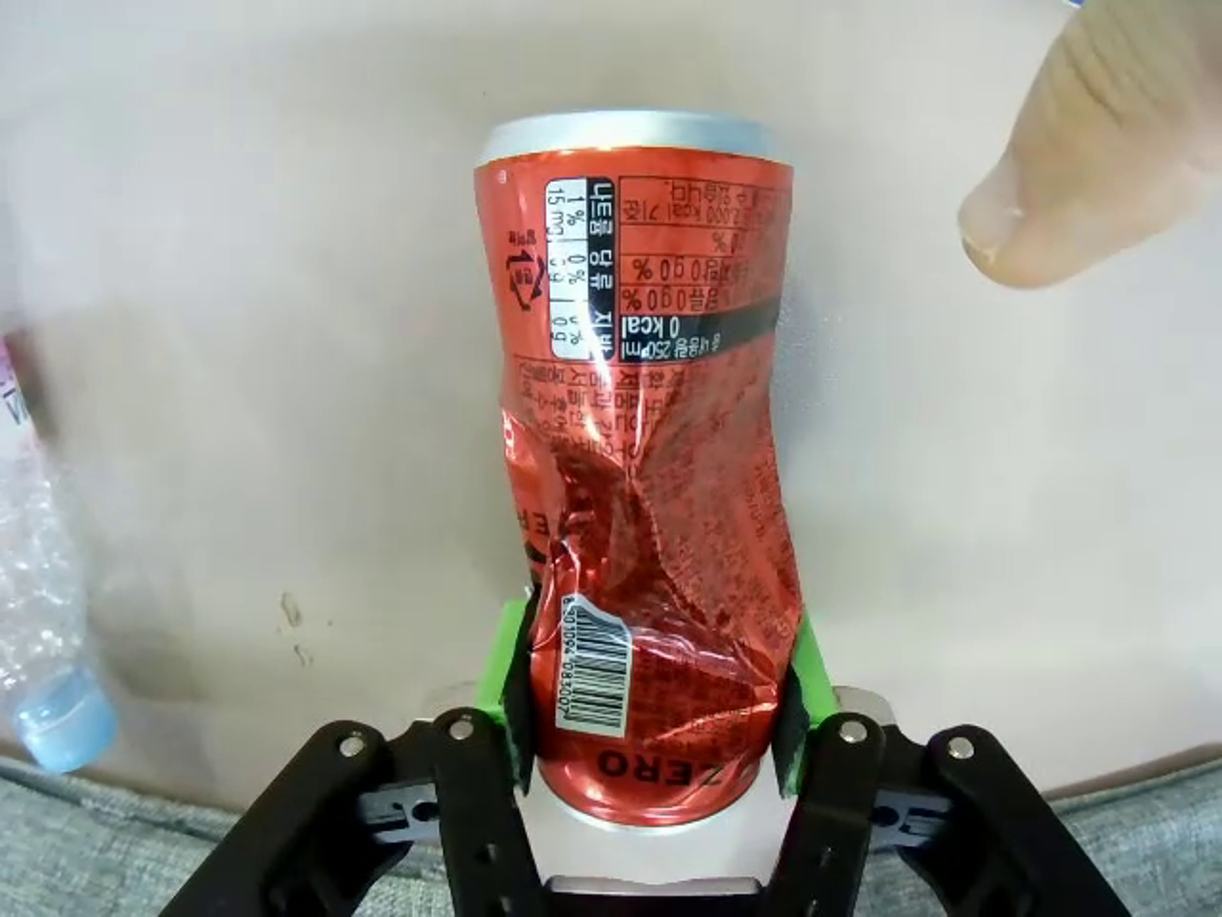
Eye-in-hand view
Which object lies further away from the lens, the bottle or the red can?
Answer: the bottle
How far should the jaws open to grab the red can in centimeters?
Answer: approx. 4.4 cm
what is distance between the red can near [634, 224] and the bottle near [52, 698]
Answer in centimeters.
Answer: approx. 18.6 cm
